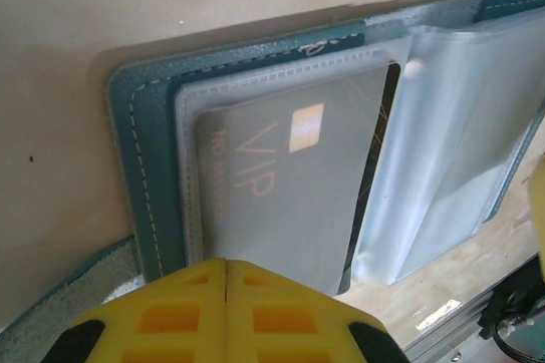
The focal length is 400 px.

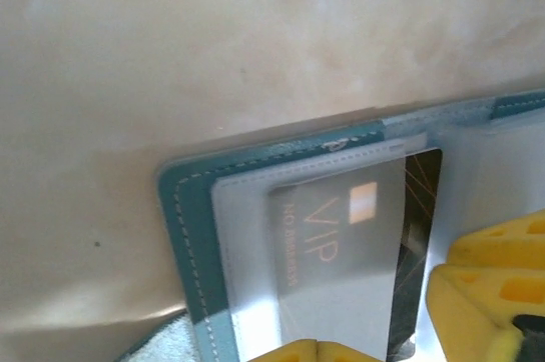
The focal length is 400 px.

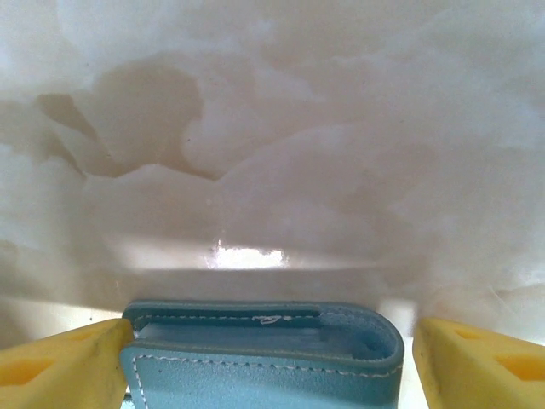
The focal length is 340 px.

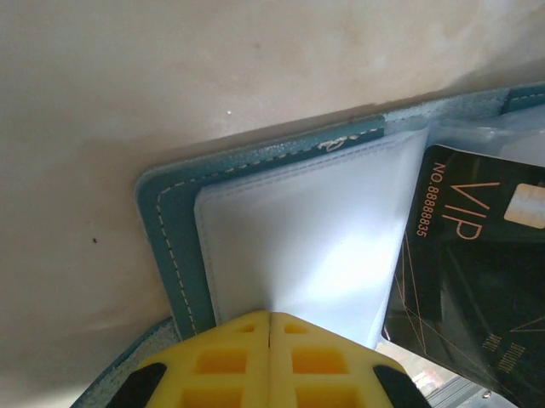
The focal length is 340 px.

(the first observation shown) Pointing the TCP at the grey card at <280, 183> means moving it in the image up.
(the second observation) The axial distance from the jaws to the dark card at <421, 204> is 4.1 cm.
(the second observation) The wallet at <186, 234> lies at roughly 8.9 cm from the camera.
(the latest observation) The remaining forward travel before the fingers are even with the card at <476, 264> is 1.0 cm.
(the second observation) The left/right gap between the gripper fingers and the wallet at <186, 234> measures 3.0 cm left.
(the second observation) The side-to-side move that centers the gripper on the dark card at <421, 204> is 3.2 cm right.
